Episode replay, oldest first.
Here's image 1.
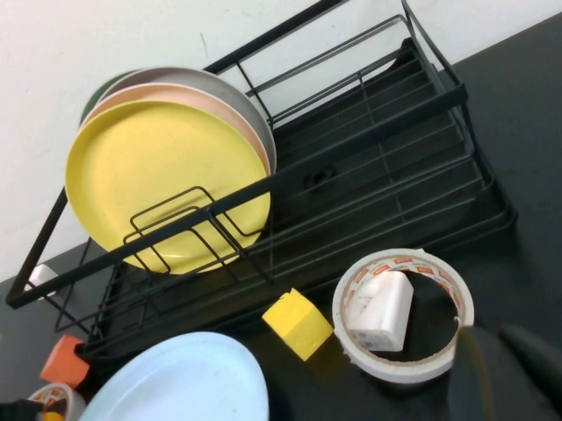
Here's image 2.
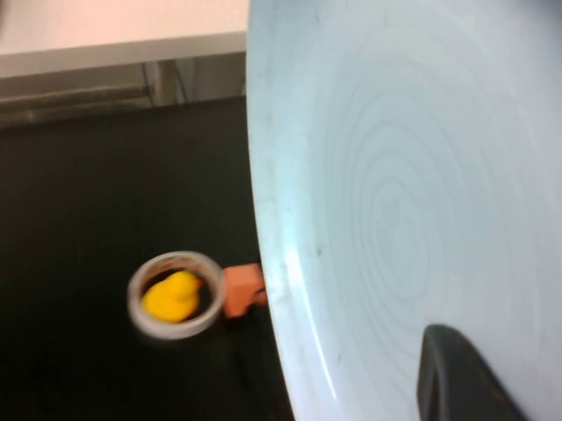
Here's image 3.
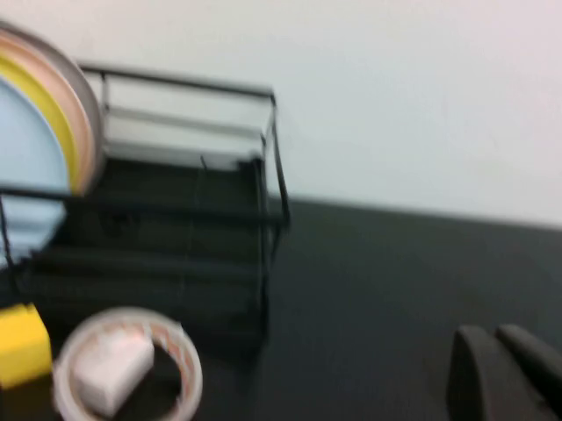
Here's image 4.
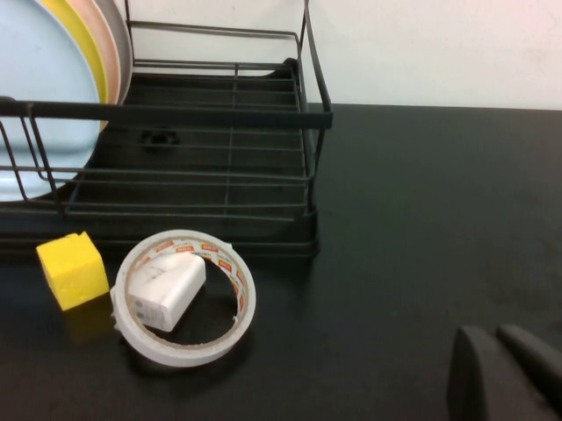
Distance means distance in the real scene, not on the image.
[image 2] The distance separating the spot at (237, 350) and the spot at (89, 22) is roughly 56.0 cm.
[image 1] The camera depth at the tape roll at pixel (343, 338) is 37.0 cm.
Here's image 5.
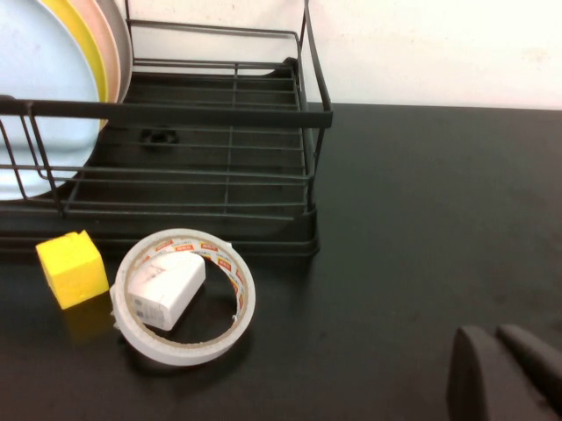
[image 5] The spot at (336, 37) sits 63.4 cm from the camera.
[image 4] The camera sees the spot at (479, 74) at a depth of 66.9 cm.
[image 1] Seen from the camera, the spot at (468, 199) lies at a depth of 45.1 cm.
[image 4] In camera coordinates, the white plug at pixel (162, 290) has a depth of 36.6 cm.
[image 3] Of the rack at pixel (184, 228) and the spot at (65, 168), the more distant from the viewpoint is the rack at pixel (184, 228).
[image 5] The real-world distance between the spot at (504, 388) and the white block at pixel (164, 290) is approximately 30.3 cm.
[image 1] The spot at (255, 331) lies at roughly 47.4 cm from the camera.
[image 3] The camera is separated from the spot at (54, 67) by 43.7 cm.
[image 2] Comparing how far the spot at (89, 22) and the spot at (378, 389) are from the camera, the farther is the spot at (89, 22).
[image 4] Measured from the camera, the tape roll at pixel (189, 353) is 33.5 cm away.
